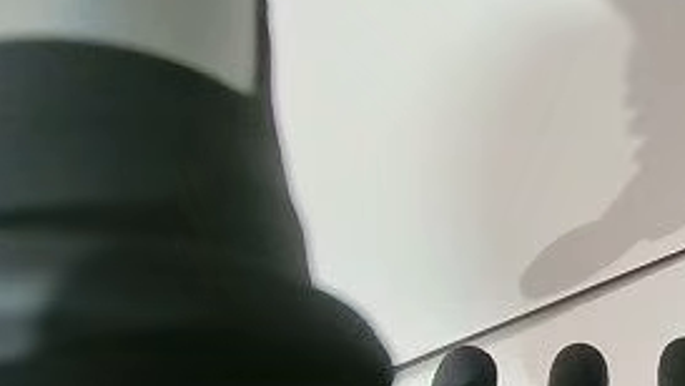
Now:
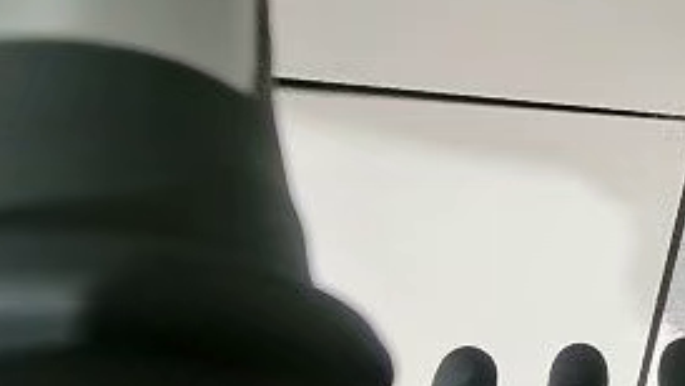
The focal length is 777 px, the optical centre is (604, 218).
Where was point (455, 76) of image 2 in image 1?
[608, 247]
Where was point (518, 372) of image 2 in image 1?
out of view
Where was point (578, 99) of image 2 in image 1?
out of view
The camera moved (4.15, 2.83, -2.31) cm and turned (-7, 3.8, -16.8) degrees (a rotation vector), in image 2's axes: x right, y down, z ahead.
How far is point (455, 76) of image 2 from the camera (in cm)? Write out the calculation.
In image 1: (608, 247)
Lens distortion: small
With the camera's turn undone = (608, 247) rotated by (7, -3.8, 16.8) degrees = (562, 146)
Shift in x = 562 - 455 = 107 px
Pixels from centre = 562 - 604 = -42 px
Depth = (focal length * move right - pixels from centre * move ahead) / shift = (777 * 4.15 - (-42) * (-2.31)) / 107 = (3224.55 - 97.02) / 107 = 3127.53 / 107 = 29.2 cm
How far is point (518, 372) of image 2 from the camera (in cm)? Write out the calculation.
In image 1: out of view, so can't triangulate
Depth by eye: about 41.6 cm
